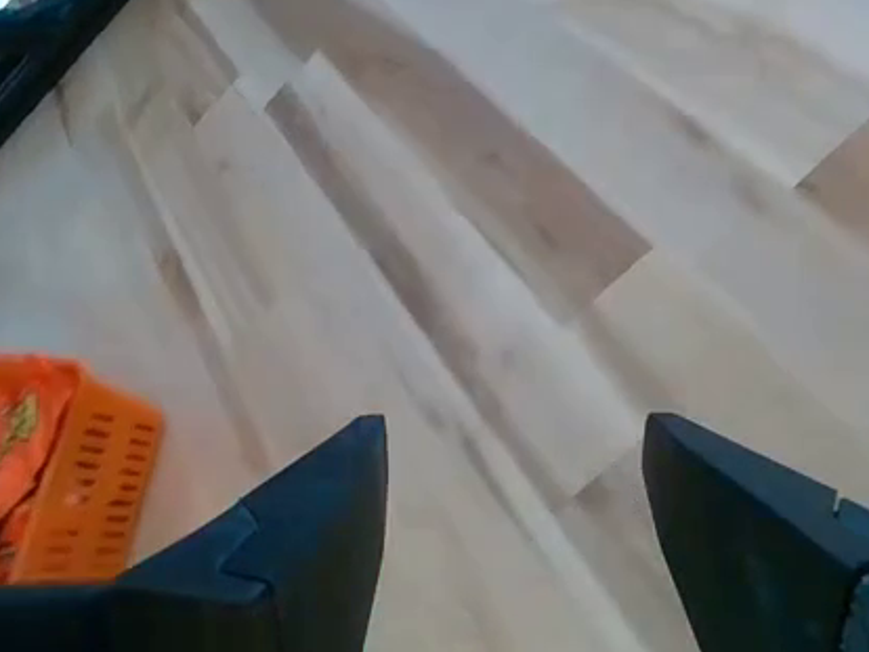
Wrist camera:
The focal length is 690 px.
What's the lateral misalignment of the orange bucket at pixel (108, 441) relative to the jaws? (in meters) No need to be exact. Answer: left 0.17 metres
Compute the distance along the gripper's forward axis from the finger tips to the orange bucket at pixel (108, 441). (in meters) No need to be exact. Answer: 0.17 metres
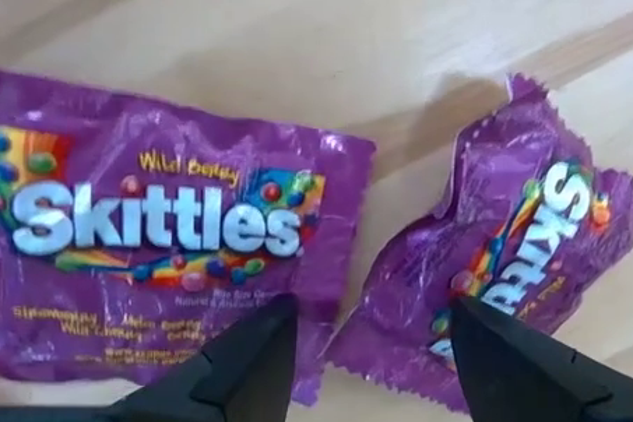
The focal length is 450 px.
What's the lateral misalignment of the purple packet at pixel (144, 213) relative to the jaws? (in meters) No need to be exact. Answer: left 0.05 metres
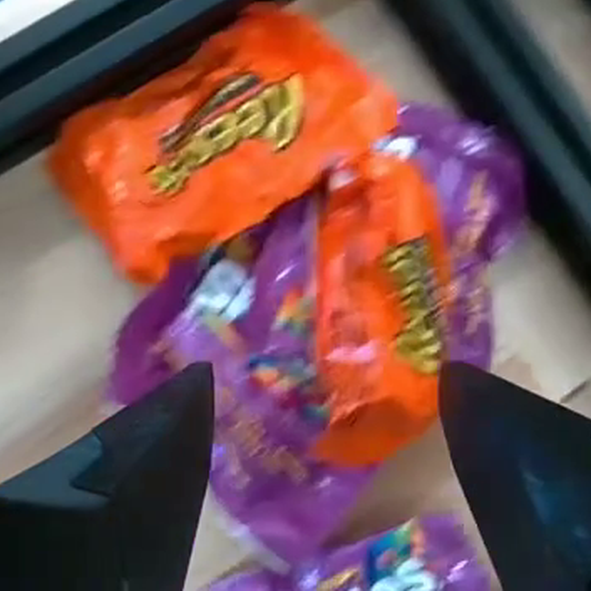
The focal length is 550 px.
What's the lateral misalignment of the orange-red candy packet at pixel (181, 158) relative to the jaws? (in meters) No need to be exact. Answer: left 0.04 metres
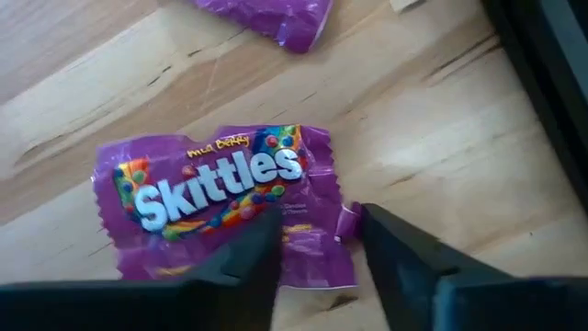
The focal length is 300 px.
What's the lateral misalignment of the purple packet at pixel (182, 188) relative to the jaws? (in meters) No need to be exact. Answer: left 0.05 metres
